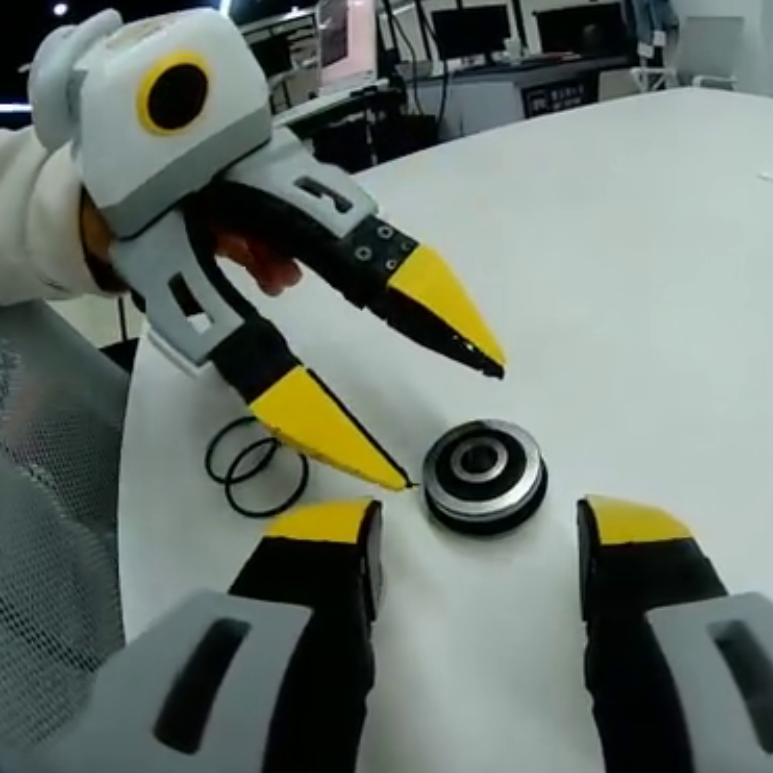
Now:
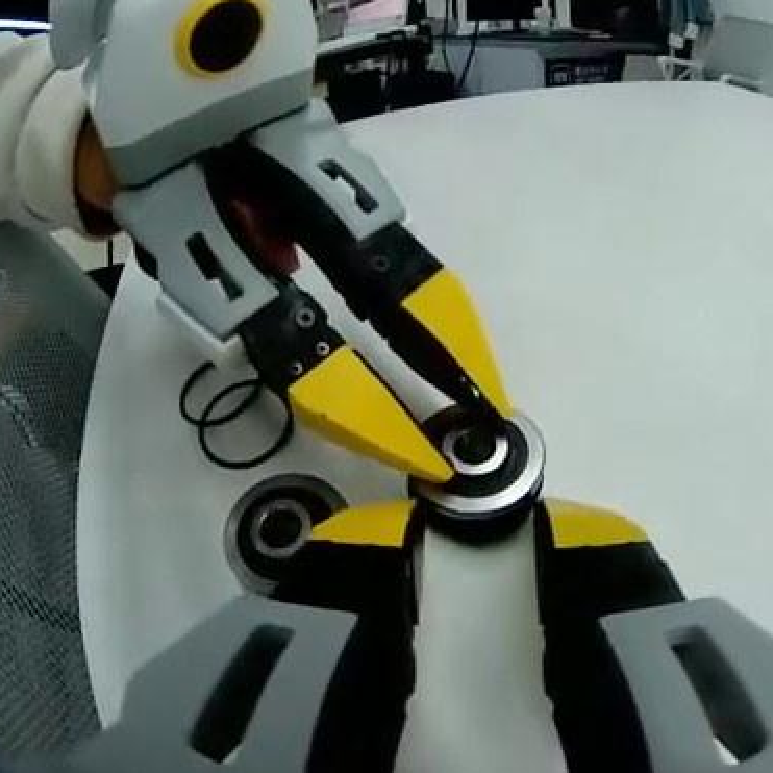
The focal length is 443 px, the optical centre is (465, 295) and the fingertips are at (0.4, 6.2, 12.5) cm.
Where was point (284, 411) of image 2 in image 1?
[297, 458]
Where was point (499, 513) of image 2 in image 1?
[502, 515]
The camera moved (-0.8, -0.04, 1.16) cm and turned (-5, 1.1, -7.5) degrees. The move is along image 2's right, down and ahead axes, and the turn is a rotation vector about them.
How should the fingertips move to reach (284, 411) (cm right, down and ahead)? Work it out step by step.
In image 1: (297, 458)
Lens distortion: too large to triangulate
Estimated depth ≈ 16.5 cm
Right of the camera ≈ -7.4 cm
Down from the camera ≈ 4.7 cm
Offset = (right, down, depth) - fingertips = (-7.4, 4.7, 16.5) - (0.4, 6.2, 12.5) = (-7.8, -1.5, 4.0) cm
Between the fingers? no
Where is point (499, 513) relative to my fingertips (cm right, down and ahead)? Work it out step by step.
In image 1: (502, 515)
Lens distortion: too large to triangulate
Estimated depth ≈ 11.1 cm
Right of the camera ≈ 0.9 cm
Down from the camera ≈ 6.0 cm
Offset = (right, down, depth) - fingertips = (0.9, 6.0, 11.1) - (0.4, 6.2, 12.5) = (0.5, -0.2, -1.4) cm
Between the fingers? yes
